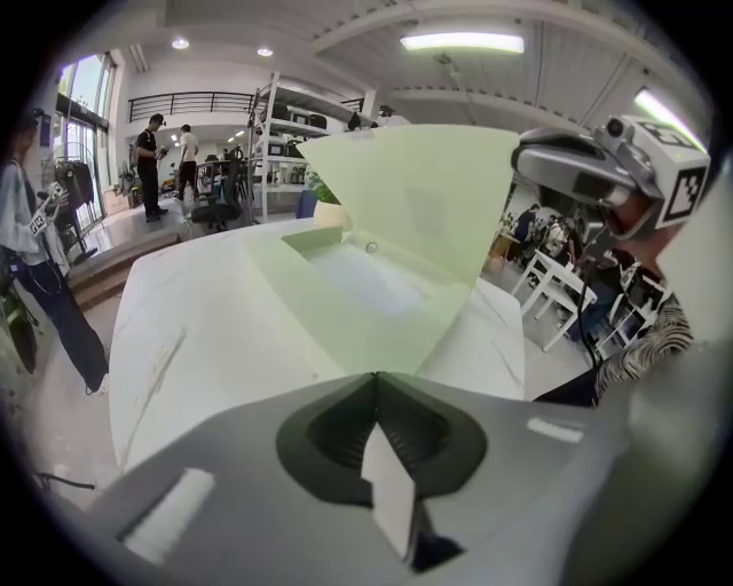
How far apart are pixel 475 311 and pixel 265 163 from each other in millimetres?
2302

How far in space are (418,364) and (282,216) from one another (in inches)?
112.43

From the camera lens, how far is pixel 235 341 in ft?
0.538

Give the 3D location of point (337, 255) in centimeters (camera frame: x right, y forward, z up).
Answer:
(-7.4, 36.9, 7.6)

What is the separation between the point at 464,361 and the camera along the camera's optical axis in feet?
0.681

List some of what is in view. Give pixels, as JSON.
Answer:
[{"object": "cover", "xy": [424, 195]}]

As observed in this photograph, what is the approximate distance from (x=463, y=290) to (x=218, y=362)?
33.0 cm

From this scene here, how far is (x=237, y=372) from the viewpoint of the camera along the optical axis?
13.8 centimetres

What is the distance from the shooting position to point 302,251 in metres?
0.347

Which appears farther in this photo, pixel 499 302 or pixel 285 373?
pixel 499 302

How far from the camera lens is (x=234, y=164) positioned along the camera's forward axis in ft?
4.524

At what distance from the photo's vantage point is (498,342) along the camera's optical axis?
247mm

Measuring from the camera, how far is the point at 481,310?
0.315m

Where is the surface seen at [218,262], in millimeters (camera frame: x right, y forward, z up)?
(-301, 272, 54)

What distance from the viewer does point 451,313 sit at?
194 millimetres

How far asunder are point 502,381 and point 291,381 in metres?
0.262

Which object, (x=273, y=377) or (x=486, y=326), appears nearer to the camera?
(x=273, y=377)
